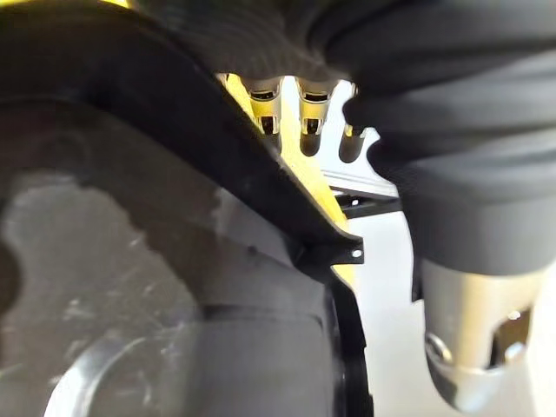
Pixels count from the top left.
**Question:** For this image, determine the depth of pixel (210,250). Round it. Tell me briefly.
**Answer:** Approximately 14 cm.

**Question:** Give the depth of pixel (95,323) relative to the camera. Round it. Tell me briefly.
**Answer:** Approximately 9 cm.

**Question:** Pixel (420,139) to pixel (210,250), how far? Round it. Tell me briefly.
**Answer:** Close to 11 cm.

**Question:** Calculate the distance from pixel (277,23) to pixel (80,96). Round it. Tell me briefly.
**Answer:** I'd say 7 cm.

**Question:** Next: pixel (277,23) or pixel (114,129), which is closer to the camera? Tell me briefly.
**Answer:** Pixel (277,23) is closer to the camera.

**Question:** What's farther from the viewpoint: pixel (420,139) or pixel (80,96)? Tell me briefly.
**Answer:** I'd go with pixel (80,96).

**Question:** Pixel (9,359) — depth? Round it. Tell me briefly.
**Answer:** The camera is 7 cm from pixel (9,359).

